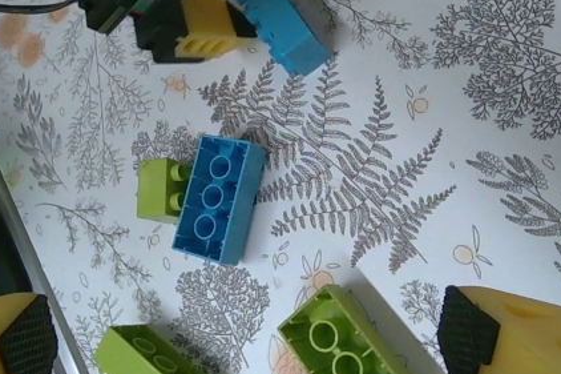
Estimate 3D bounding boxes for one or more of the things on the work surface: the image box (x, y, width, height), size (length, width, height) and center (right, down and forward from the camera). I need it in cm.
1. green toy brick: [137, 158, 53, 66], [3.3, 2.6, 3.1], [-6.1, 0.4, 29.3] cm

